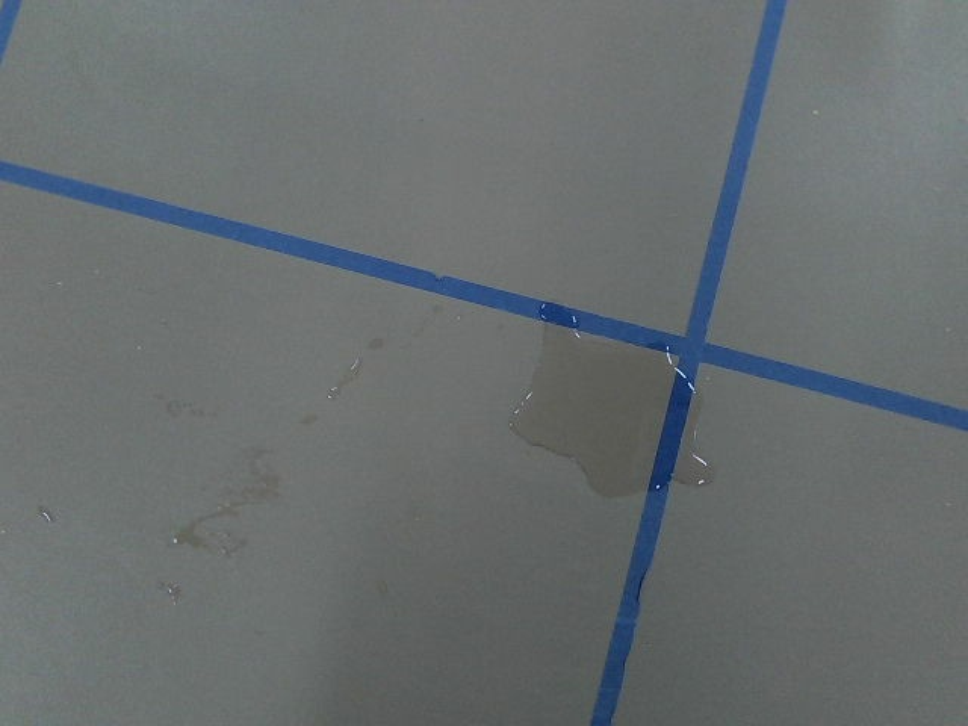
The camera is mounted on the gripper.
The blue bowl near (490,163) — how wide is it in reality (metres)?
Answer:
Not found.
